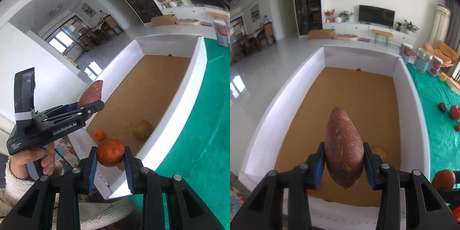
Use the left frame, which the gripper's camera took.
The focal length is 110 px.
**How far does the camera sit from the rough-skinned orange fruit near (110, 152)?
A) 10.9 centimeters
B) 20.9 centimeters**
A

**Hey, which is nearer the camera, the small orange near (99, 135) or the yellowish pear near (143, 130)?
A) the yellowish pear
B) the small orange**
A

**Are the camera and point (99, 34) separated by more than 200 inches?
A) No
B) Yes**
A

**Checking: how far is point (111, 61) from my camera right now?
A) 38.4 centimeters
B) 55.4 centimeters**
A

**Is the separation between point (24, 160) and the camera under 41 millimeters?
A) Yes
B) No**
B

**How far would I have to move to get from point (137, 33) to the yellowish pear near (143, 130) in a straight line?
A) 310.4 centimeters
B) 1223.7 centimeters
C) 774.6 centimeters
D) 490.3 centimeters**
A

